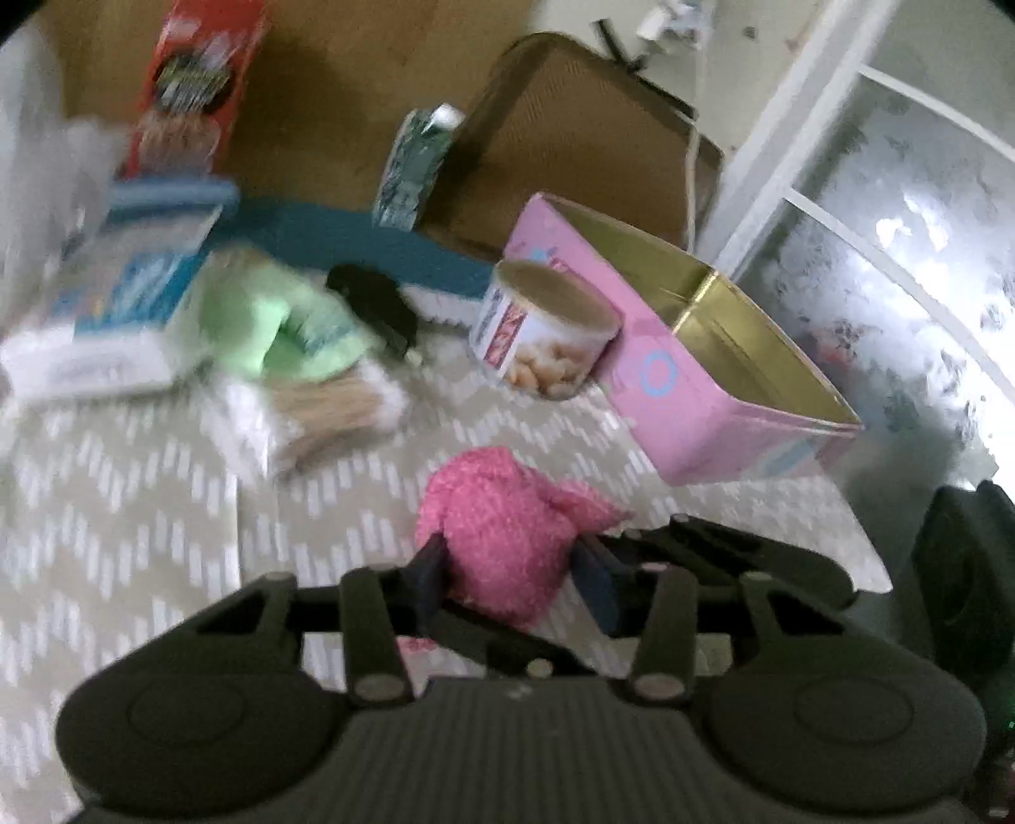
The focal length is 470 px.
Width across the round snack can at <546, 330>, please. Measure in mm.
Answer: 77
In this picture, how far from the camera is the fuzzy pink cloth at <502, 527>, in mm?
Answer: 133
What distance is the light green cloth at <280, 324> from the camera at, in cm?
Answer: 17.5
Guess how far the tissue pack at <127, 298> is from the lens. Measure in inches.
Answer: 5.1
